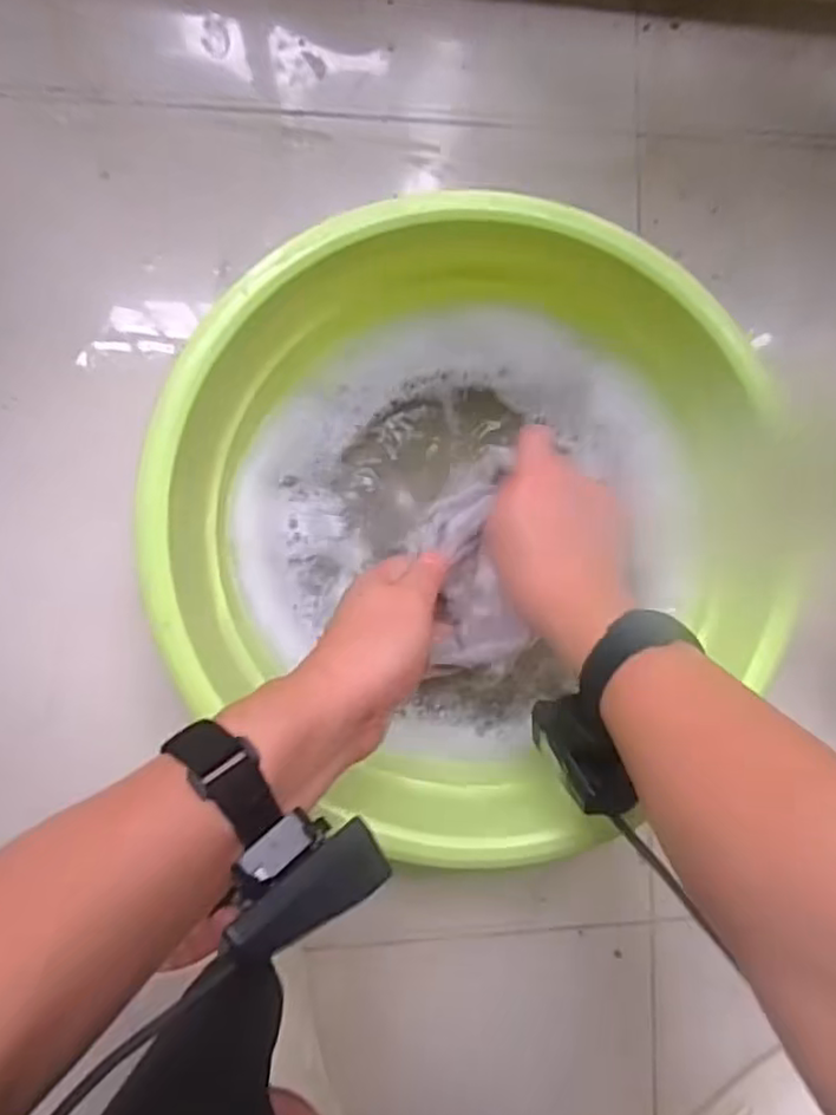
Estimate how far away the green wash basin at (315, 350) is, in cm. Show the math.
Endpoints: (464, 189), (464, 871)
Physical size ≈ 44.4 cm
Size in pixels = 871 − 189 = 682 px
Focal length ≈ 770 px
Depth = focal length × physical size ÷ size in pixels = 770 × 44.4 ÷ 682 = 50.1 cm
